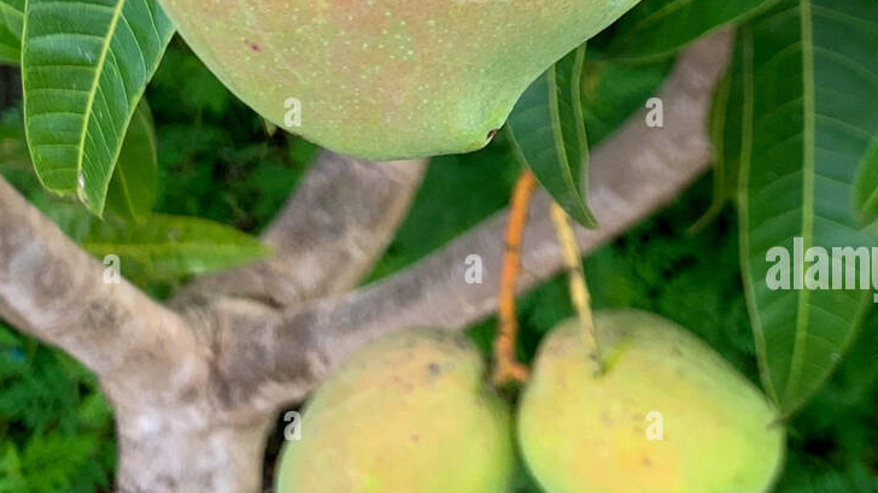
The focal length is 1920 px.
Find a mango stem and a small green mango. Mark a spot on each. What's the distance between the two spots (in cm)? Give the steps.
Mango stem: pixel (510, 283), depth ≈ 61.9 cm
Small green mango: pixel (648, 430), depth ≈ 59.0 cm
Difference in the image plane ≈ 5.9 cm
Depth difference = 61.9 − 59.0 = 2.9 cm
Straight-line distance = √(difference in the image plane² + depth difference²) = √(5.9² + 2.9²) = 6.6 cm
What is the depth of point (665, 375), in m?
0.603
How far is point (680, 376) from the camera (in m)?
0.604
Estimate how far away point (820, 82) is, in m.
0.603
